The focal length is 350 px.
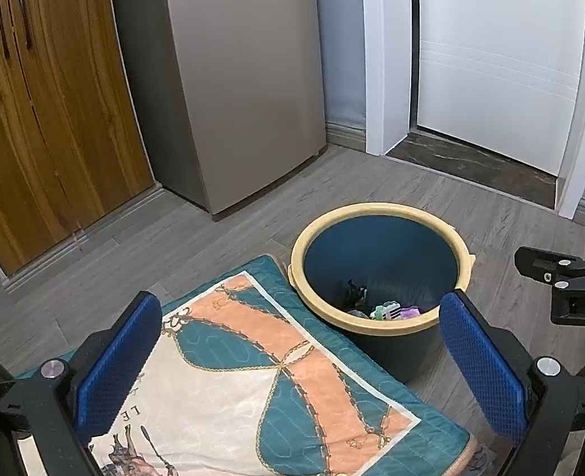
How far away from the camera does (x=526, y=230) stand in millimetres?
866

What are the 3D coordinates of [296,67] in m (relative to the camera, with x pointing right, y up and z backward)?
(0.012, 0.549, -1.029)

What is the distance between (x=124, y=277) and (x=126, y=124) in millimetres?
454

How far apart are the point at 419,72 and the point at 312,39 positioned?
56.8cm

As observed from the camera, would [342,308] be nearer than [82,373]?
No

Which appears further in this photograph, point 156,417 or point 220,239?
point 220,239

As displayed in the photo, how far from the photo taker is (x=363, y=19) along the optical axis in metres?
0.998

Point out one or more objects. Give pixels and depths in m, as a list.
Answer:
- patterned cushion (249, 401): 0.368 m
- grey fridge (238, 30): 0.805 m
- white door (496, 1): 0.888 m
- dark blue trash bin (418, 356): 0.572 m
- wooden cabinet (24, 103): 0.648 m

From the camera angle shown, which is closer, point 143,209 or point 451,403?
point 451,403

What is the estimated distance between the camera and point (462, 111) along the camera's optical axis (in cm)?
125.9

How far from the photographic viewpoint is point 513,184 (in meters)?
1.056

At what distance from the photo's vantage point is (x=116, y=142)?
3.010 feet

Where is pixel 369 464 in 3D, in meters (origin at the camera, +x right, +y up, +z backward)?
(0.074, -0.230, -0.289)

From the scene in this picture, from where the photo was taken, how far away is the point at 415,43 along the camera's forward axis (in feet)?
4.003

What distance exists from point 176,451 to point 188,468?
2.6cm

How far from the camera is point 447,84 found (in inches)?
49.14

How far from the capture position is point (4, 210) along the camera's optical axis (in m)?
0.709

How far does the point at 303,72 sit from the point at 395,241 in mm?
743
